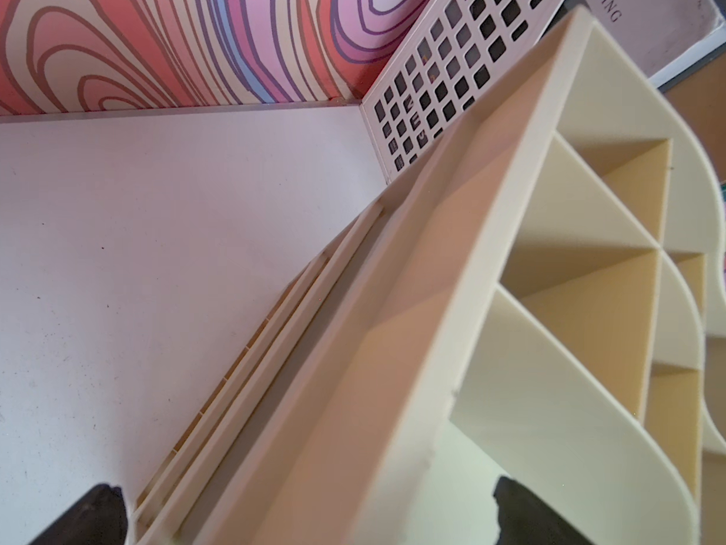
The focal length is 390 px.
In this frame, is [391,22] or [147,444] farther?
[391,22]

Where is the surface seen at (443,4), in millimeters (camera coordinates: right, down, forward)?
(70, -230, 384)

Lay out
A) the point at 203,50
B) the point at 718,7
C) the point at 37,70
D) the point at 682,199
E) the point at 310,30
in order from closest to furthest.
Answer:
the point at 682,199 → the point at 718,7 → the point at 37,70 → the point at 203,50 → the point at 310,30

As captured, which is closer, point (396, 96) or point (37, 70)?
point (37, 70)

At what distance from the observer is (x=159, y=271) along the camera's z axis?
1.023 feet

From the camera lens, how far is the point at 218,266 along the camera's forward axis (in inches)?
13.45

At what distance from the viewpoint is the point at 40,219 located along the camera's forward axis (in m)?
0.275

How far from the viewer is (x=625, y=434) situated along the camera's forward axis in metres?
0.099

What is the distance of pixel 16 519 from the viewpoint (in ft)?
0.709

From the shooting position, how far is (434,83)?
407 millimetres

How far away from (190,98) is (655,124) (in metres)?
0.382

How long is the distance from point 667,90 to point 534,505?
32.5 cm

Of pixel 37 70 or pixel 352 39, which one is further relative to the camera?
pixel 352 39

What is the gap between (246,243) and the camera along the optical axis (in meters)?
0.364

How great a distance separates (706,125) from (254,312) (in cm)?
34.7

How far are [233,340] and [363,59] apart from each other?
33.7 centimetres

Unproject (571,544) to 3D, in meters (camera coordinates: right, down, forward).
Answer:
(0.037, 0.047, 0.078)

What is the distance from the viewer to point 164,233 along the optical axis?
32.4 cm

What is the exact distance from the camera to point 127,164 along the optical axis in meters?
0.326

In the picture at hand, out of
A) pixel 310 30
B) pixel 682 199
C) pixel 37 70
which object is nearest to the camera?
pixel 682 199

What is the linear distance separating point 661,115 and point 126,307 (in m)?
0.326

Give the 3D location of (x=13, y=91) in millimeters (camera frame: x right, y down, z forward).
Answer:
(-286, -139, 285)

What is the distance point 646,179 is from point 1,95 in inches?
16.60
